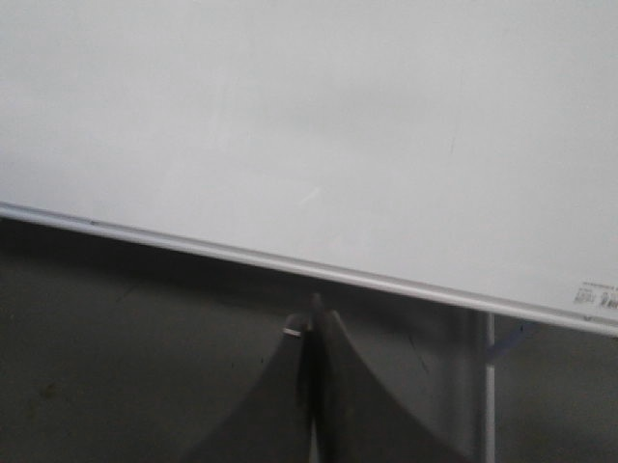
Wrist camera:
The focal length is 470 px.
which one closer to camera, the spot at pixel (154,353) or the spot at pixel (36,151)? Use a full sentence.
Looking at the spot at pixel (154,353) and the spot at pixel (36,151), what sits nearer the lens is the spot at pixel (36,151).
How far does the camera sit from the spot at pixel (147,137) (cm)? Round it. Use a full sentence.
Along the camera's viewing axis, the spot at pixel (147,137) is 46 cm out.
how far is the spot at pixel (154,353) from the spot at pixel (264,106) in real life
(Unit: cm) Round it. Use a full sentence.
The distance of the spot at pixel (264,106) from the spot at pixel (154,353) is about 89 cm.
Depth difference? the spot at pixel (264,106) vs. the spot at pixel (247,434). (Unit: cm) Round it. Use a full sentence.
The distance from the camera to the spot at pixel (264,106) minus the distance to the spot at pixel (247,434) comes out to 36 cm.
